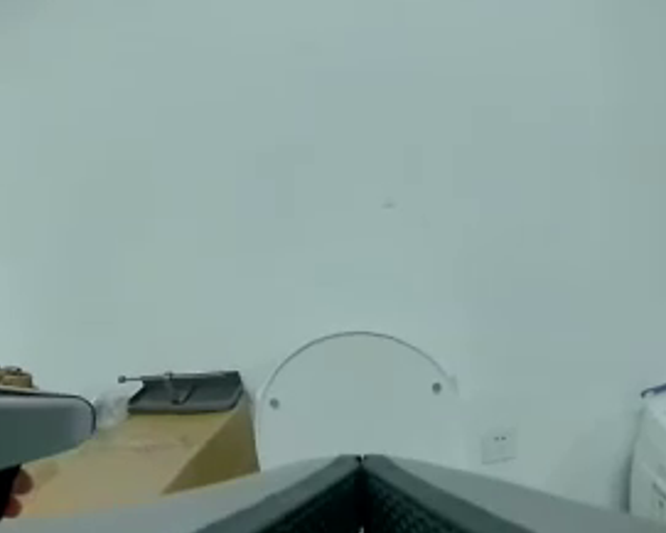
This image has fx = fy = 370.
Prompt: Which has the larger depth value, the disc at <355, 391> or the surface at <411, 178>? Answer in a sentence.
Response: As for the disc at <355, 391> and the surface at <411, 178>, the farther away is the surface at <411, 178>.

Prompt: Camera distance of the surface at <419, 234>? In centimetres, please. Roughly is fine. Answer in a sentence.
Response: The camera sees the surface at <419, 234> at a depth of 79 centimetres.

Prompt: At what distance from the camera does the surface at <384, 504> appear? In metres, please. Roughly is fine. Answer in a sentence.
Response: The distance between the lens and the surface at <384, 504> is 0.09 metres.

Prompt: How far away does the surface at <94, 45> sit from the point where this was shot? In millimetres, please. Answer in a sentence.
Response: The surface at <94, 45> lies at roughly 856 millimetres from the camera.

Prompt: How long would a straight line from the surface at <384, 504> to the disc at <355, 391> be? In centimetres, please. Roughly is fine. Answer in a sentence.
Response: Going straight from the surface at <384, 504> to the disc at <355, 391> covers 53 centimetres.

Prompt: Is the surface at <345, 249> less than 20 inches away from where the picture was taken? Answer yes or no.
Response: no

